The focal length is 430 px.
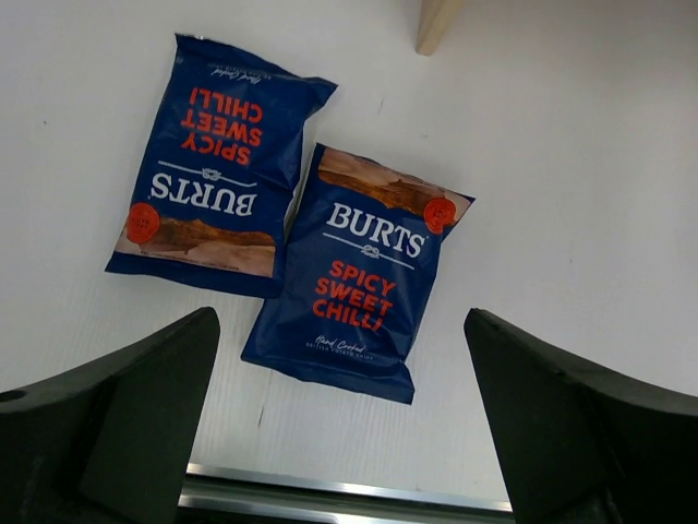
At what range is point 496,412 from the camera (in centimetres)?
12.2

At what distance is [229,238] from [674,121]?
1.415 feet

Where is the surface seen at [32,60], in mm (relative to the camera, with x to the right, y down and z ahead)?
(-253, -163, 334)

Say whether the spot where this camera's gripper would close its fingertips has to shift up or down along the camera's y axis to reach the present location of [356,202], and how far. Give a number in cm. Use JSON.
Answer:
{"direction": "up", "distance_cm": 6.7}

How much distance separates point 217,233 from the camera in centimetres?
31.6

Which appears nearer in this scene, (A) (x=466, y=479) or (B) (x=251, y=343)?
(B) (x=251, y=343)

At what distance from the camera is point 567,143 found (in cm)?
39.1

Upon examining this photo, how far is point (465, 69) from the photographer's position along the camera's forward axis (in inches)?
15.09

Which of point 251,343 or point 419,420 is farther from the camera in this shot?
point 419,420

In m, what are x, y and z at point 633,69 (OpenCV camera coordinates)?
(0.273, -0.190, 0.406)

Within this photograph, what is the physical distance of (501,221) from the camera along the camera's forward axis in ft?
1.233

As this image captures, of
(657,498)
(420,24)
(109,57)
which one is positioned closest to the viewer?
(657,498)

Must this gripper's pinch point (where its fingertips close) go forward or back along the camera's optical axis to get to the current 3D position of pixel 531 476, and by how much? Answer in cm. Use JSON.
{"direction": "back", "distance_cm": 5.0}

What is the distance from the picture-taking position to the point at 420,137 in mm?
372

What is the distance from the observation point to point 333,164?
13.15 inches

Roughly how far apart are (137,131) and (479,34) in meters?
0.312

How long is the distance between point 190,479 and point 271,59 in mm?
348

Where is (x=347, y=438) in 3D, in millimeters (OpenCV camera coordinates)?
(-3, 140, 344)

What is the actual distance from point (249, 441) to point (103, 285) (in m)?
0.167

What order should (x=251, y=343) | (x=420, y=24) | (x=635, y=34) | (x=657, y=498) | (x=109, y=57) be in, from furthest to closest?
1. (x=635, y=34)
2. (x=420, y=24)
3. (x=109, y=57)
4. (x=251, y=343)
5. (x=657, y=498)

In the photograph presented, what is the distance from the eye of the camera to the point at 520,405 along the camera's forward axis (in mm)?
105

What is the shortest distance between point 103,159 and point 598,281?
0.436 m

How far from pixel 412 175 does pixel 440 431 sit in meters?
0.218

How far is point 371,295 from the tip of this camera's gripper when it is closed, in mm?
184

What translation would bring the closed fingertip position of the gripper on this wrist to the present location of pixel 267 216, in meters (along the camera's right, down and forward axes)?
(-0.060, -0.056, 0.168)

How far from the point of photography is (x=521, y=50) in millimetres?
392

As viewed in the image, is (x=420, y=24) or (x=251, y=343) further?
(x=420, y=24)
